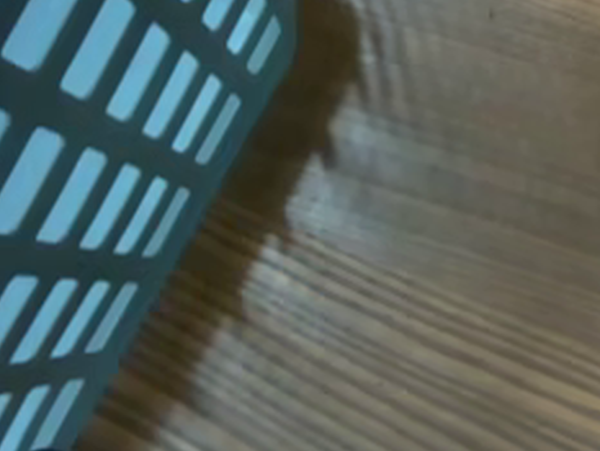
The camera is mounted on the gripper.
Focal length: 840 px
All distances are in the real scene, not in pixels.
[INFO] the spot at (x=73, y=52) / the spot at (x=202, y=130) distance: 3.5 inches
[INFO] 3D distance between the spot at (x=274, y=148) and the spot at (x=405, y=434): 4.9 inches
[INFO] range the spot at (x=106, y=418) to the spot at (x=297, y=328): 3.3 inches
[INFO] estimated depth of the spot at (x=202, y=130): 11.4 inches
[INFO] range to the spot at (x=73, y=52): 8.1 inches
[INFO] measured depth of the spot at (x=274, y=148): 13.8 inches
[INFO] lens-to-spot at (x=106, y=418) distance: 13.9 inches
